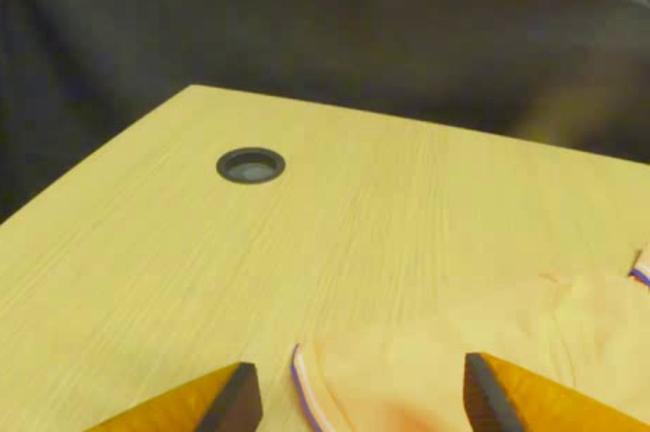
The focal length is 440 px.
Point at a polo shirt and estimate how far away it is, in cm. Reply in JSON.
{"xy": [583, 347], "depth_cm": 22.5}
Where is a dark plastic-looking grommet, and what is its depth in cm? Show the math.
Position in the image: (250, 163)
Endpoints: (216, 165), (285, 165)
Size in pixels = 285 - 216 = 69 px
Actual size ≈ 6.1 cm
Distance = focal length × actual size / size in pixels = 440 × 6.1 / 69 = 38.9 cm
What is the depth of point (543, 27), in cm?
43.6
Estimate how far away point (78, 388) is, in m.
0.165
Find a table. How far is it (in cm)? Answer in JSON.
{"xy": [135, 280], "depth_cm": 24.3}
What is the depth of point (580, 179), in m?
0.409
